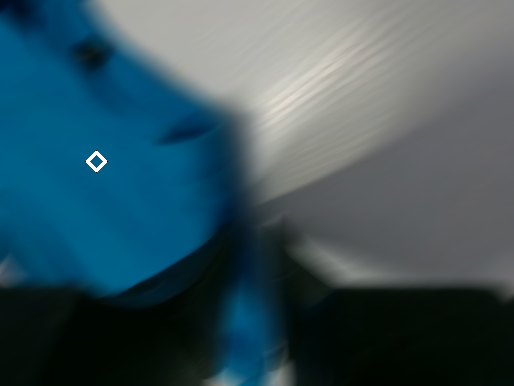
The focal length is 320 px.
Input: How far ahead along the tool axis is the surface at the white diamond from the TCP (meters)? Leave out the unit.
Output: 0.067
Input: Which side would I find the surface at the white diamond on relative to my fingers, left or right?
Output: left
